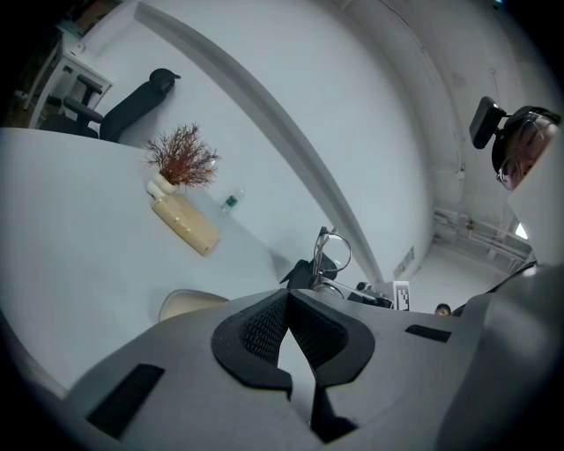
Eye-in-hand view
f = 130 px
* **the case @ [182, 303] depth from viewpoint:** 17 cm
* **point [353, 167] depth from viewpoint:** 90 cm
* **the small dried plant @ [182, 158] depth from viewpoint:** 30 cm
